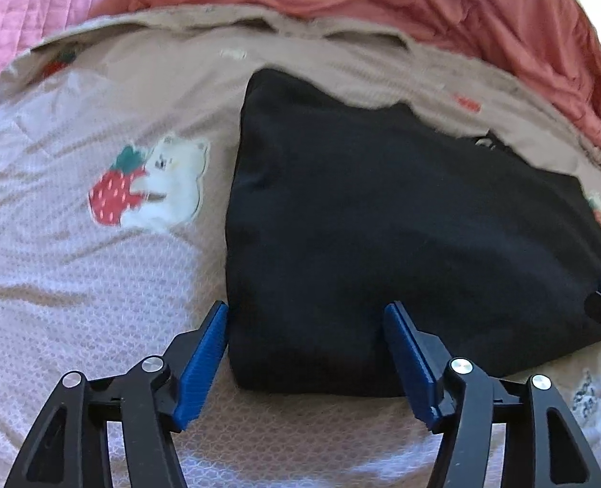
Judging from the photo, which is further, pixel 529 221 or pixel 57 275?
pixel 529 221

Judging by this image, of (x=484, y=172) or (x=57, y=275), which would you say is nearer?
(x=57, y=275)

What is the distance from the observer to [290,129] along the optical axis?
17.4 cm

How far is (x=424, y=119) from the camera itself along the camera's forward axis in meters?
0.28

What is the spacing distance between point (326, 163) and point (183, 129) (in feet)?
0.41

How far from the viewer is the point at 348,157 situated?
169mm

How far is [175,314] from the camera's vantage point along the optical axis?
0.13 m

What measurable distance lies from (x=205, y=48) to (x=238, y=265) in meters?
0.32

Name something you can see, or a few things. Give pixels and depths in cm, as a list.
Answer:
- strawberry-print sheet (58, 276): 12.7 cm
- black garment (392, 237): 13.8 cm

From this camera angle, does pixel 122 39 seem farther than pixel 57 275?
Yes

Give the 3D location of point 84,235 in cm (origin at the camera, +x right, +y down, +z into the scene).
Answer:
(-13.2, -0.4, 14.5)

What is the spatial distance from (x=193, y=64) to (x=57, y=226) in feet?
0.75

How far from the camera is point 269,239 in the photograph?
0.13 meters

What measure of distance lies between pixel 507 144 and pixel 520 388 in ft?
1.08

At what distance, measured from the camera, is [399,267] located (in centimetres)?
12.9

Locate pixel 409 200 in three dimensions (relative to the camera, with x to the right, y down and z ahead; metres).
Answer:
(0.061, -0.024, 0.157)

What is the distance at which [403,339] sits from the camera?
9.3 cm

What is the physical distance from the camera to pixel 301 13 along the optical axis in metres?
0.36
